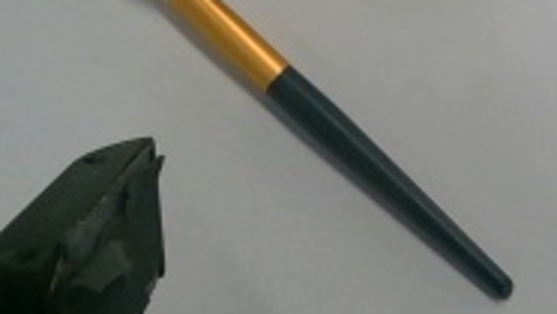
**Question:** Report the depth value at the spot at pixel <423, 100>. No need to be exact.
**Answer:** 232 millimetres

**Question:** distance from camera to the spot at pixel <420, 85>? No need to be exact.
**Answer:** 234 millimetres

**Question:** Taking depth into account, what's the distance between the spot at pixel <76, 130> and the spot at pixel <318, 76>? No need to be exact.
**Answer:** 82 millimetres

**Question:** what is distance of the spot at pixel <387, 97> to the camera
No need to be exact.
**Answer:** 230 millimetres

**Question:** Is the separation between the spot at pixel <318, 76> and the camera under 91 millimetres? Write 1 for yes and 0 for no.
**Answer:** 0

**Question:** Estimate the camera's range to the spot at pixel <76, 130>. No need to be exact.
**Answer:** 207 millimetres

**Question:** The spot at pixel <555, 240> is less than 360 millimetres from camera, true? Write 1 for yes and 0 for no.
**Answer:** 1

